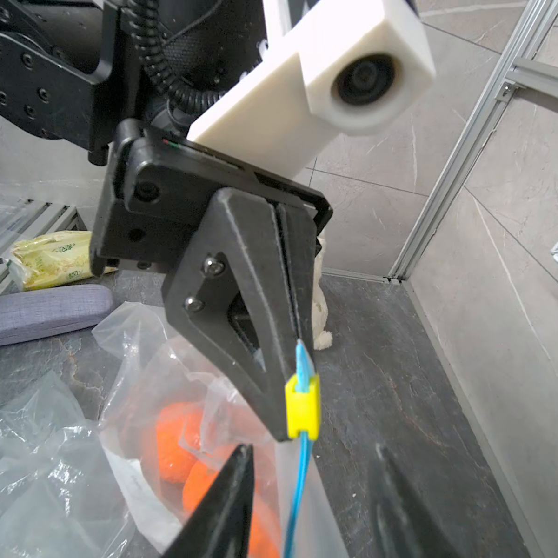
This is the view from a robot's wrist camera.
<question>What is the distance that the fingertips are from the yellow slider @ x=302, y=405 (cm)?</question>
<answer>Around 2.0 cm.</answer>
